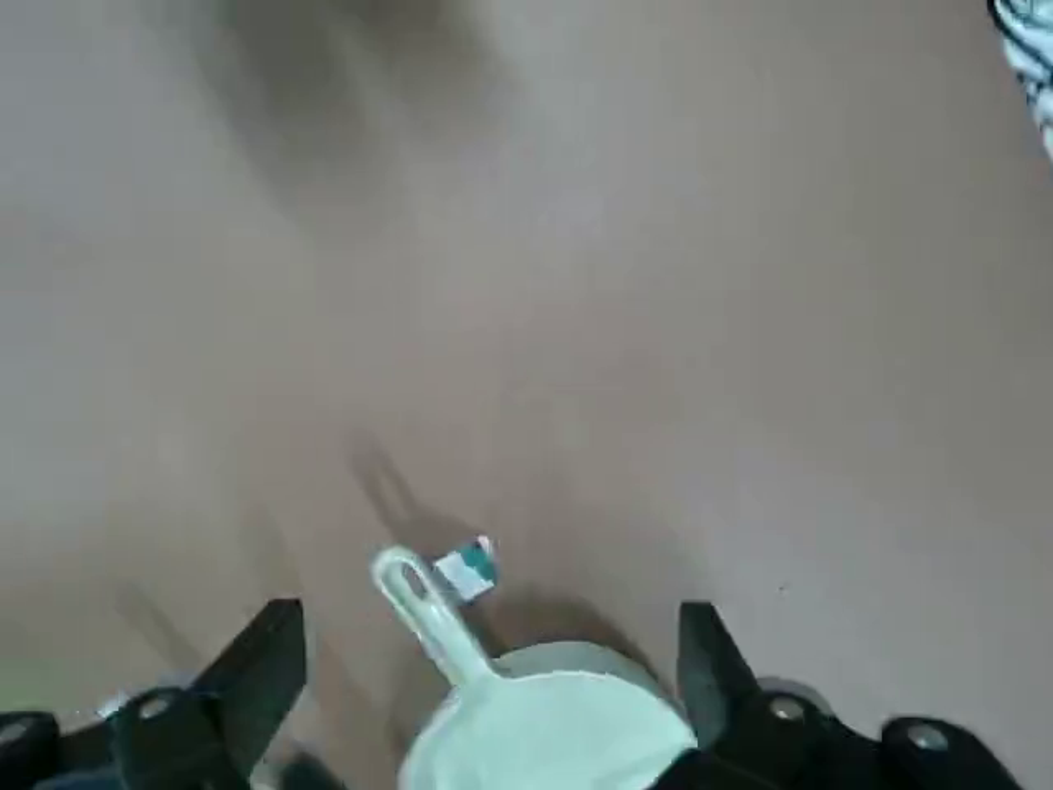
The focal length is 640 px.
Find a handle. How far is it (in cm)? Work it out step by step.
Position in the image: (403, 576)
Edges: (383, 550), (479, 680)
Apparent span = √((479 - 383)² + (680 - 550)²) = 162 px
Physical span ≈ 11.5 cm
Distance from the camera = focal length × physical span / apparent span = 640 × 11.5 / 162 = 45.4 cm
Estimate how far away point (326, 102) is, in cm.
46.7
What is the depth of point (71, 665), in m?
0.537
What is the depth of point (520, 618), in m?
0.509
